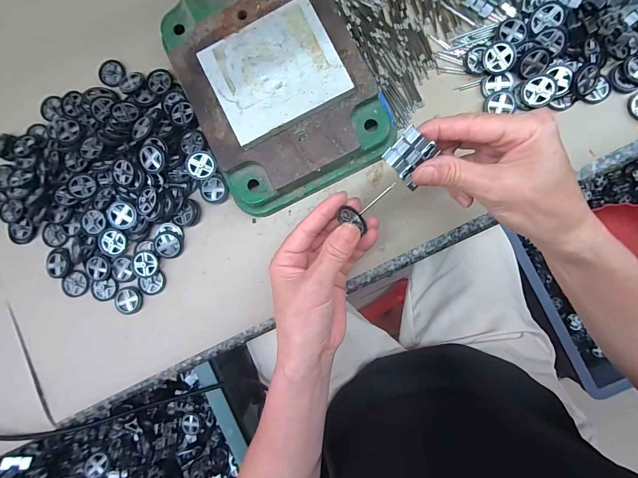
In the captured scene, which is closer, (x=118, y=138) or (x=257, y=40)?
(x=257, y=40)

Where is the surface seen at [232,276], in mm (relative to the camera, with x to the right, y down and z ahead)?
(-86, 37, 321)

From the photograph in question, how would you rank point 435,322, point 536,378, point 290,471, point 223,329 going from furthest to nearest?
point 435,322, point 536,378, point 223,329, point 290,471

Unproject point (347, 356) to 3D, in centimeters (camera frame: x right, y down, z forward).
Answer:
(4.1, 17.0, 47.0)

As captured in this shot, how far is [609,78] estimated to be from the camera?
29.3 centimetres

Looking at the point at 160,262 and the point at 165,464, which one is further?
the point at 165,464

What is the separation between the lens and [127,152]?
1.062 ft

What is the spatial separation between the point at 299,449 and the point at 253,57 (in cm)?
33.3

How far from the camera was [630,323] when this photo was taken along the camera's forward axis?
24.9 cm

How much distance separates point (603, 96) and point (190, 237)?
0.408 metres

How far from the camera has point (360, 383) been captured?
1.414 ft

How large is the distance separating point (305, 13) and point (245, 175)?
14.6 centimetres

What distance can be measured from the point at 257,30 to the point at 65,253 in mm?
286

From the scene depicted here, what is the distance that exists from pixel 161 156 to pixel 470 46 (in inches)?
12.19

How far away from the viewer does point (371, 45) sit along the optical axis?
1.039 feet

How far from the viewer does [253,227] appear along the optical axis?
0.323m

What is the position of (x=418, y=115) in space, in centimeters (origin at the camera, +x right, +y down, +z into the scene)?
(9.6, -11.9, 31.3)

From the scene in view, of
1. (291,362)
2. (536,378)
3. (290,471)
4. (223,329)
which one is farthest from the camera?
(536,378)

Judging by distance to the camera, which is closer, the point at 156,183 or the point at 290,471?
the point at 290,471

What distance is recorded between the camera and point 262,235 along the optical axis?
0.322m

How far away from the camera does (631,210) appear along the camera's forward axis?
0.656 metres

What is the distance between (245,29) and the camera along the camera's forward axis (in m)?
0.279

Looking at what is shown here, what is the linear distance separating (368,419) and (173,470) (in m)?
0.275
